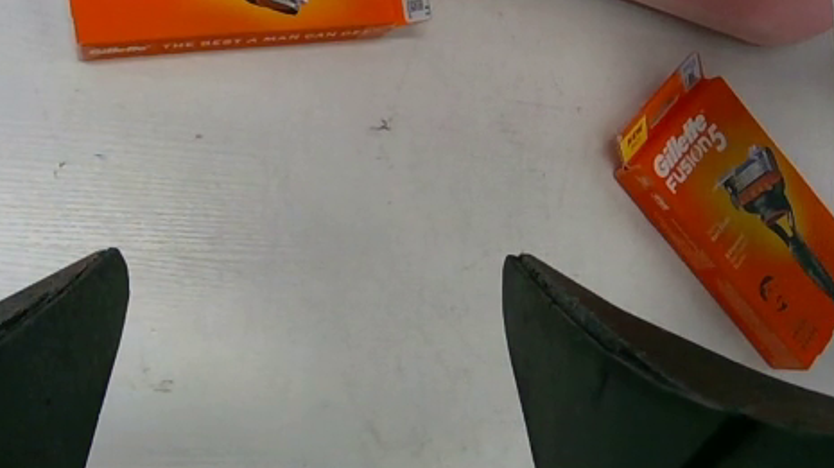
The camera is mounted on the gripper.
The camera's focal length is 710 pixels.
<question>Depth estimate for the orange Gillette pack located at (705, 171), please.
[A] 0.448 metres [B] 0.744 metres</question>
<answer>[A] 0.448 metres</answer>
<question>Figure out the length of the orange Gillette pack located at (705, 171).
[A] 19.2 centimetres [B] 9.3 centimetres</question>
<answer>[A] 19.2 centimetres</answer>
